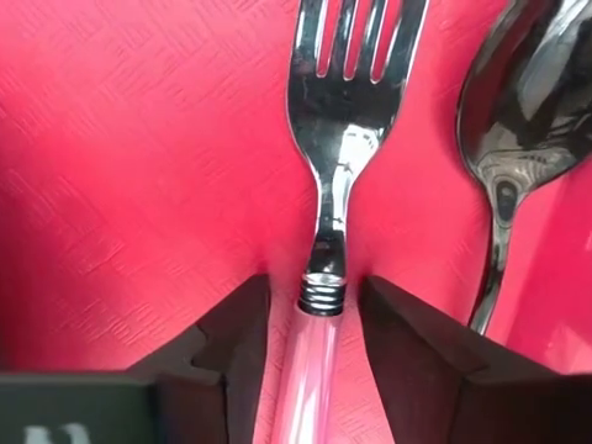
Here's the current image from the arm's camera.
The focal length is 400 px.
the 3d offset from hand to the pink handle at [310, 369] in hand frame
0.2 cm to the left, 1.2 cm down and 1.6 cm back, gripper frame.
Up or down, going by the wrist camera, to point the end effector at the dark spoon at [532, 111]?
Up.
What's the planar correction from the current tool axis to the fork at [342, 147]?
You'd go 0.4 cm to the right and 4.1 cm up.
